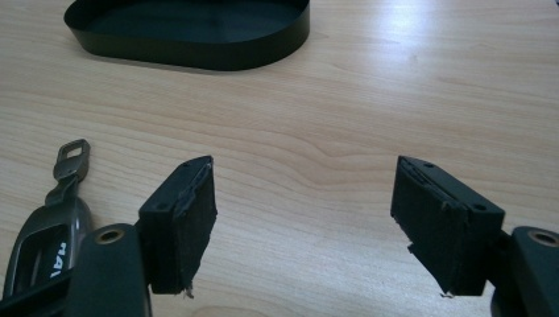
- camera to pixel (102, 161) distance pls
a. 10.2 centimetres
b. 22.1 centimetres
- b
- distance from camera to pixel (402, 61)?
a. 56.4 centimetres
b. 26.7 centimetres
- b
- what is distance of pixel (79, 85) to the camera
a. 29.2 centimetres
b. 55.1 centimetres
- a
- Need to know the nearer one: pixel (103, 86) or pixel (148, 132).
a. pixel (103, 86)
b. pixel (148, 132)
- b
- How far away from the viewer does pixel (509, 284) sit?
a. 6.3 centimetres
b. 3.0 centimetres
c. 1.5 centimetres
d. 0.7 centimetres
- a
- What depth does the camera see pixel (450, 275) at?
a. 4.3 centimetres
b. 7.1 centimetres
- b
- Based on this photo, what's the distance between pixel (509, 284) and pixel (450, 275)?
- 1.2 centimetres
